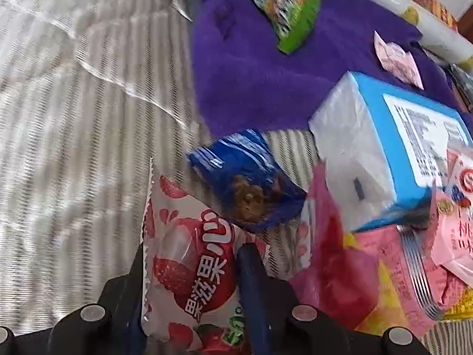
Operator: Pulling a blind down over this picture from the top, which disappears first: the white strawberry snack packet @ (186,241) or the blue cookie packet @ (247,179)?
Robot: the blue cookie packet
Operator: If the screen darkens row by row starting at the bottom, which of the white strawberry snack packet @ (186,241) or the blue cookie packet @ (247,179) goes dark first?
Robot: the white strawberry snack packet
